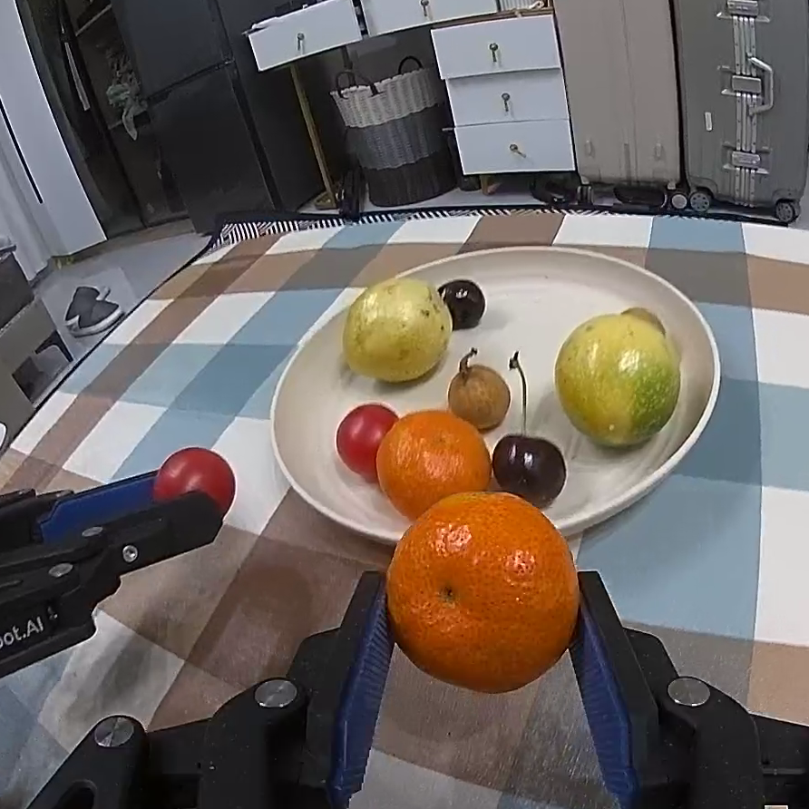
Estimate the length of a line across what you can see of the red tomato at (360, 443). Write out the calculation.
True size ≈ 2.7 cm
Edge pixels: (352, 469), (374, 403)
Size in the image = √((374 − 352)² + (469 − 403)²) = 70 px
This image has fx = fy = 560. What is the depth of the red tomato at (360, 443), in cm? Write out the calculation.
Distance from the camera = focal length × true size / size in the image = 560 × 2.7 / 70 = 21.6 cm
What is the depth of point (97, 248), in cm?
241.5
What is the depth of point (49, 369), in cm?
146.9
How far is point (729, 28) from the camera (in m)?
0.931
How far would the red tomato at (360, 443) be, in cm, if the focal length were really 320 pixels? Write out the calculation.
Distance from the camera = focal length × true size / size in the image = 320 × 2.7 / 70 = 12.3 cm
